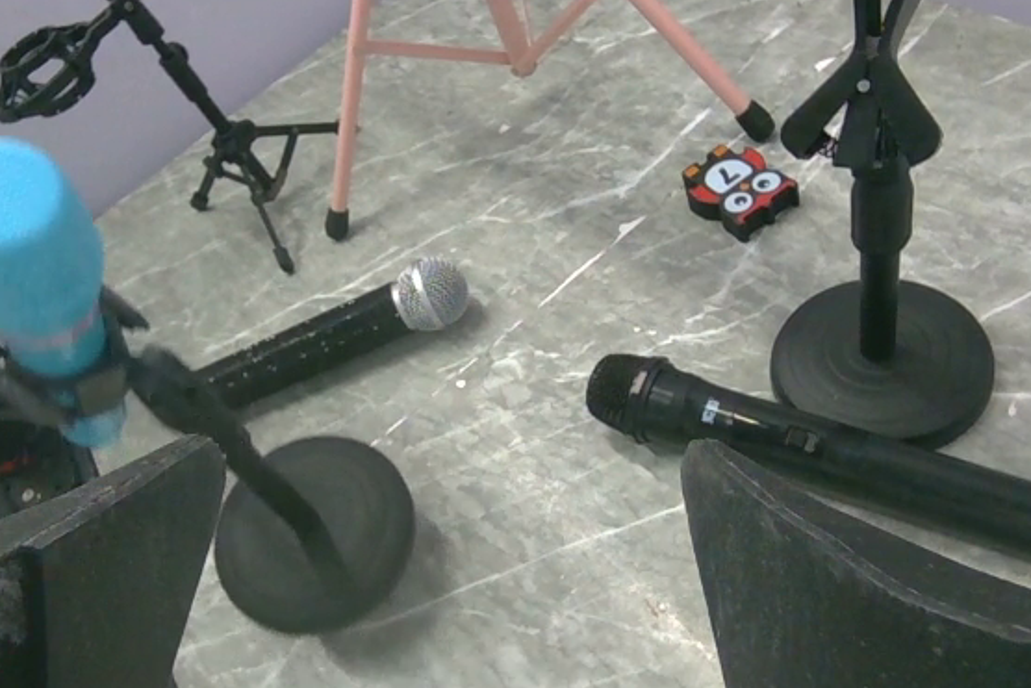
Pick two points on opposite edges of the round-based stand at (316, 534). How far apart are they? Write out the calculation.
Actual span ≈ 11.3 cm
Opposite edges: (241, 610), (389, 462)
Span in pixels = √((389 − 241)² + (610 − 462)²) = 209 px
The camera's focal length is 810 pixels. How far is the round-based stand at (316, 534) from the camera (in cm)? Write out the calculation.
Depth = focal length × actual span / span in pixels = 810 × 11.3 / 209 = 43.8 cm
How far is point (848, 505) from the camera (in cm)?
40.5
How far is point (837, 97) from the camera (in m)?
0.276
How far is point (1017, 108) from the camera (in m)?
0.507
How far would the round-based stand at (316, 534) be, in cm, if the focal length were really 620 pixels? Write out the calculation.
Depth = focal length × actual span / span in pixels = 620 × 11.3 / 209 = 33.5 cm
